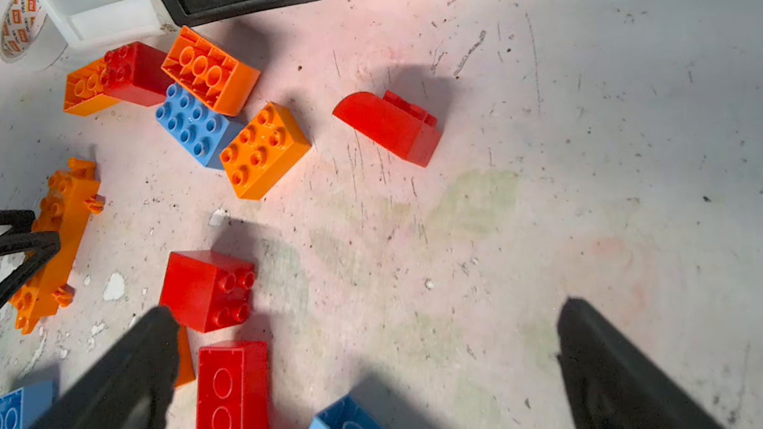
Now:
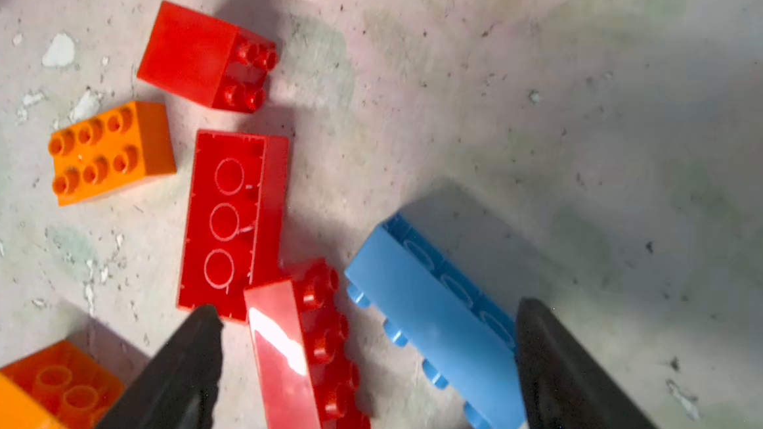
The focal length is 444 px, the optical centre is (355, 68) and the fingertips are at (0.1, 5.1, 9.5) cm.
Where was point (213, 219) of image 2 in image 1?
[214, 420]
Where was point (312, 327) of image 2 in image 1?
out of view
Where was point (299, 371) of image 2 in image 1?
out of view
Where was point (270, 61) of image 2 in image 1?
[249, 280]
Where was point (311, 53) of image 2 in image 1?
[278, 267]
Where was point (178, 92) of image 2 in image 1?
[183, 322]
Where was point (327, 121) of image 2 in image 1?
[293, 322]
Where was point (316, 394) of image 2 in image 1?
out of view
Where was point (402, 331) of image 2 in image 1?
out of view
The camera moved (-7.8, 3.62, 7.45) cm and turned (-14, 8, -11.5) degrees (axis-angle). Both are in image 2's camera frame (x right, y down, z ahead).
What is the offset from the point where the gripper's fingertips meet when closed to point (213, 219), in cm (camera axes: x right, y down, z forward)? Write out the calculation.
In image 1: (214, 420)
Lens distortion: small
Without the rotation = (214, 420) rotated by (14, -8, 11.5) degrees = (114, 249)
Shift in x = 114 - 213 = -99 px
Pixels from centre = 114 - 355 = -241 px
Depth = (focal length * move right - pixels from centre * move ahead) / shift = (444 * (-7.8) - (-241) * 7.45) / (-99) = (-3463.2 - (-1795.45)) / (-99) = -1667.75 / (-99) = 16.8 cm
Right of the camera ≈ -5.4 cm
Down from the camera ≈ 5.3 cm
From the fingertips = (right, down, depth) - fingertips = (-5.4, 5.3, 16.8) - (0.1, 5.1, 9.5) = (-5.5, 0.2, 7.3) cm
Between the fingers? no
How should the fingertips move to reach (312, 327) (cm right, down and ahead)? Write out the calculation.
In image 1: out of view, so can't triangulate
Depth by eye ≈ 15.5 cm
Right of the camera ≈ -1.5 cm
Down from the camera ≈ 8.4 cm
From the fingertips = (right, down, depth) - fingertips = (-1.5, 8.4, 15.5) - (0.1, 5.1, 9.5) = (-1.6, 3.3, 6.0) cm
Between the fingers? no
